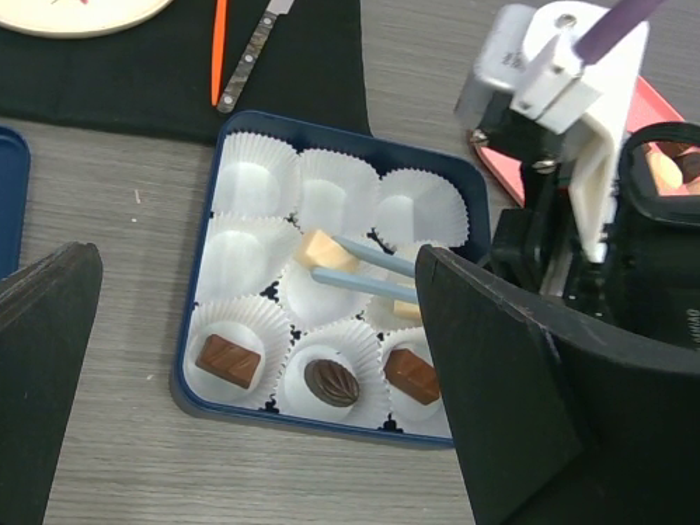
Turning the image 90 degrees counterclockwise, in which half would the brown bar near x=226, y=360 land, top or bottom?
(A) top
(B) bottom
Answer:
B
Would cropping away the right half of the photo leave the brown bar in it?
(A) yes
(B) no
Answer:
A
